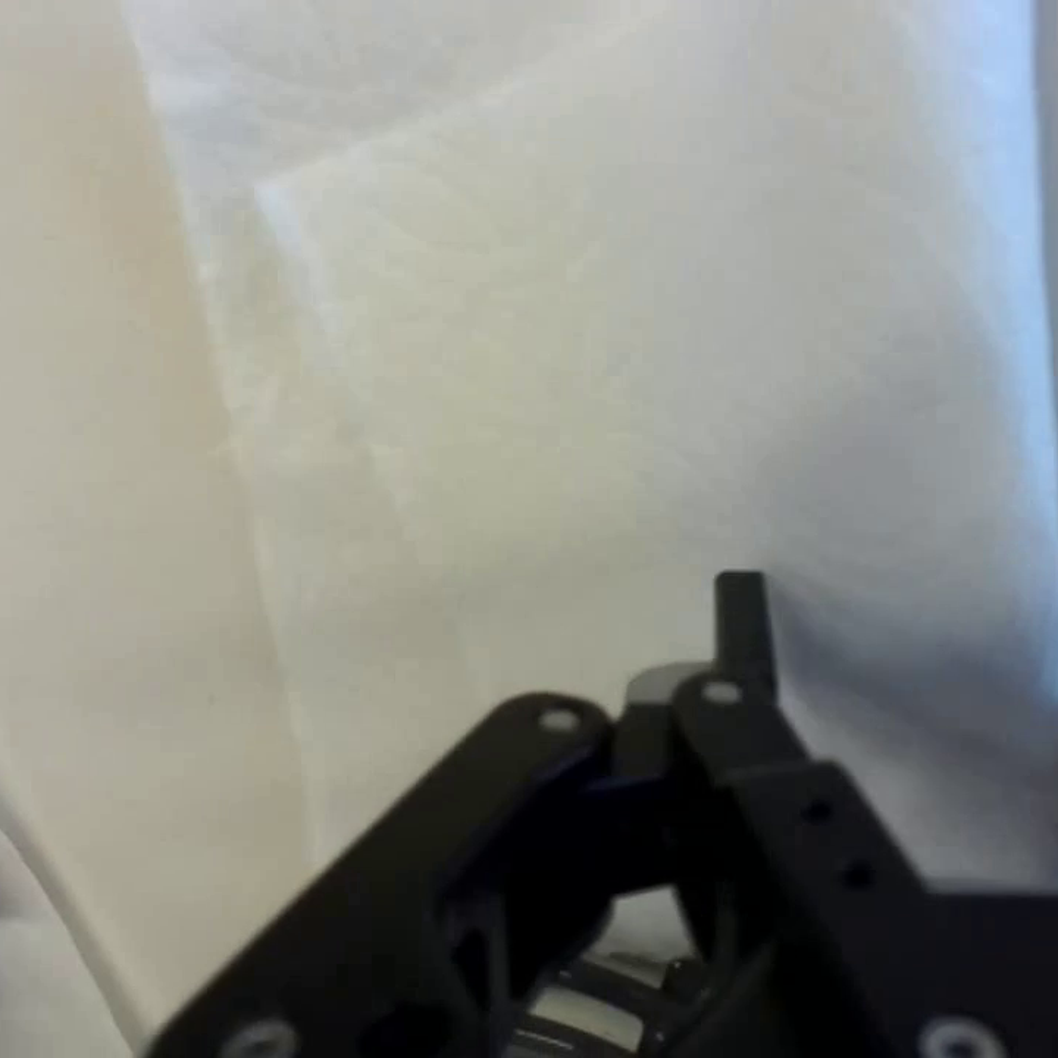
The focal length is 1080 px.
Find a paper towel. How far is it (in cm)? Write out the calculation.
Pixel: (667, 281)
Opposite edges: (375, 472), (1052, 429)
Size in the image = sqrt((1052 - 375)^2 + (472 - 429)^2) = 678 px
Physical size: about 11.6 cm
Distance = focal length * physical size / size in the image = 1080 * 11.6 / 678 = 18.5 cm
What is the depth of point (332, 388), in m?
0.191
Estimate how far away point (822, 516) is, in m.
0.177
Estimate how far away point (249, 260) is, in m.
0.186
